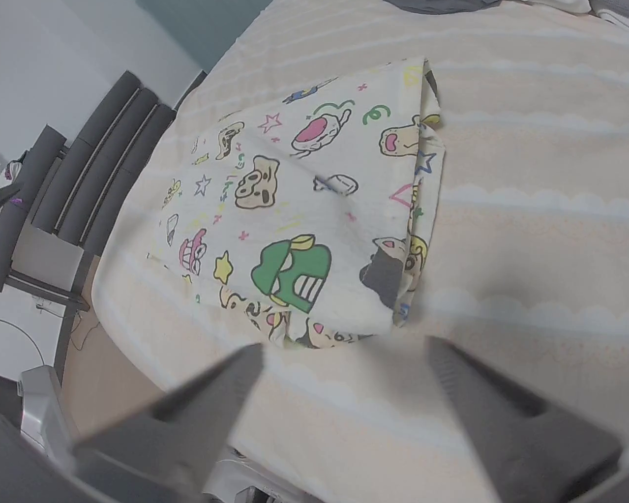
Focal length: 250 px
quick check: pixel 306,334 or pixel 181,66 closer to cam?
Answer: Pixel 306,334
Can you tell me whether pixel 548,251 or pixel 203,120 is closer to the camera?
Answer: Pixel 548,251
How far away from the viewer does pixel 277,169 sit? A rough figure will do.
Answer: 18 cm
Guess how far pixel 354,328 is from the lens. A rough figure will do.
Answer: 11 cm
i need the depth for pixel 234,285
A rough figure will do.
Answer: 16 cm
